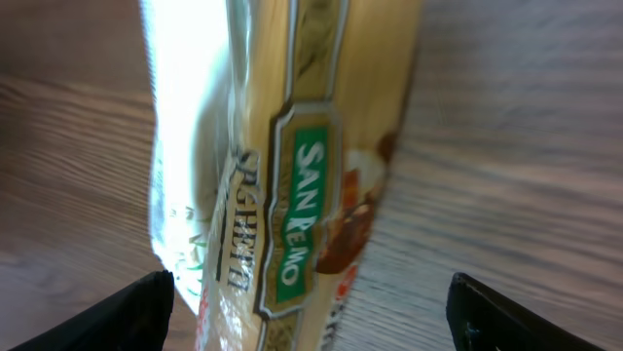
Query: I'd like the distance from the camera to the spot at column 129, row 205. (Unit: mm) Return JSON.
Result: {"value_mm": 207}
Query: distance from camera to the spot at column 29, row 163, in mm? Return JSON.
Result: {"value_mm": 233}
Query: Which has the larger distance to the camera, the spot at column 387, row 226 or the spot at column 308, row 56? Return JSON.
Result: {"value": "spot at column 387, row 226"}
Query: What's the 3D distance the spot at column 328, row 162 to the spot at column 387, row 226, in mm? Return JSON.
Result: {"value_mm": 65}
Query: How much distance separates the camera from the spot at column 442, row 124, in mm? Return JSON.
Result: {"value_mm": 129}
